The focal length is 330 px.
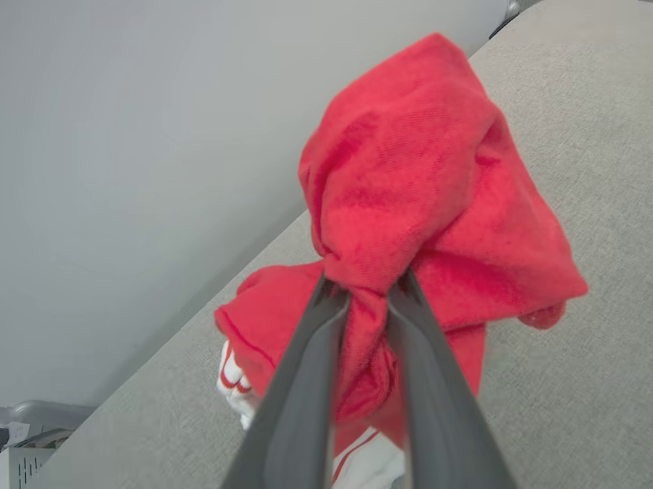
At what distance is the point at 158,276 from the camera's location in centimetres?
55.4

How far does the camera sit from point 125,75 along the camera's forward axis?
360mm

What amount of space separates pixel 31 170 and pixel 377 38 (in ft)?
1.61

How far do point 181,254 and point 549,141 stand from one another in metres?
0.53

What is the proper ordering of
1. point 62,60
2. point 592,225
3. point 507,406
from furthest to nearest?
point 62,60 > point 592,225 > point 507,406

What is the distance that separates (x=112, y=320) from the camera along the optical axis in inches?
21.84

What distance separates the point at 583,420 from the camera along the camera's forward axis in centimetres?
20.3

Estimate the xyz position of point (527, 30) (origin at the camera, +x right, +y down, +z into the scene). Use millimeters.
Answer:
(297, -318, 449)

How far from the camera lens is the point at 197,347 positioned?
0.32 m

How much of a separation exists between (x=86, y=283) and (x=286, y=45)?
0.43 m

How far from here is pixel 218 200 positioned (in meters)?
0.53

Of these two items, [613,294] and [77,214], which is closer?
[613,294]

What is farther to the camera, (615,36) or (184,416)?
(615,36)

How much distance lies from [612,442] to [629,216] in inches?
7.20

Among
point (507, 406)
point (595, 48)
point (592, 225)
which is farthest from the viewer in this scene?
point (595, 48)

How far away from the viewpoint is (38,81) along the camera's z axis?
32.1cm

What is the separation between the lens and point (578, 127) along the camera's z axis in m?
0.32

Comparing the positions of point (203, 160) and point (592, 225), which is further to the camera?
point (203, 160)

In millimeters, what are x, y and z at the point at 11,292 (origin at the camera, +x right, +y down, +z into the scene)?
(-393, 60, 433)

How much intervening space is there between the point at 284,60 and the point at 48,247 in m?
0.38

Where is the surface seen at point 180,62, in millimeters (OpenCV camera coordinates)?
(-166, -209, 381)

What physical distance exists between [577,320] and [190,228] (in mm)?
505

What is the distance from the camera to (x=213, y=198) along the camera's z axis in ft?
1.72
